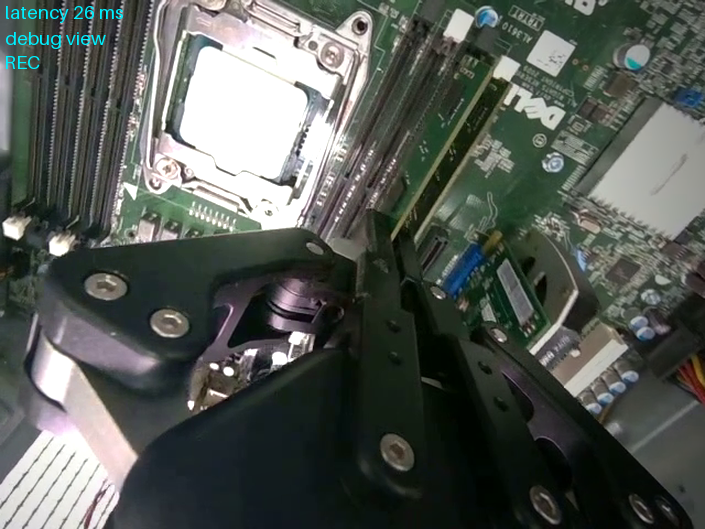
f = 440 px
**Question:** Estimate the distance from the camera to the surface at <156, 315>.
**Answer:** 7.1 cm

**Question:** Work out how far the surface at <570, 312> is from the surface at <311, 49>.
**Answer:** 12.6 cm

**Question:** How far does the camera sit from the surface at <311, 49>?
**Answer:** 15.7 cm

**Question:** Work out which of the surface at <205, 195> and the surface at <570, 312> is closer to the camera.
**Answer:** the surface at <570, 312>

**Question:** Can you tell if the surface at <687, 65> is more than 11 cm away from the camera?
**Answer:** yes

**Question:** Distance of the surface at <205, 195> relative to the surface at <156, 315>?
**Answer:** 12.9 cm

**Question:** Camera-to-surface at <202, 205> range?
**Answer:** 19.7 cm

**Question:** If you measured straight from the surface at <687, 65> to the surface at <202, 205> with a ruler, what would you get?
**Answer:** 20.0 cm

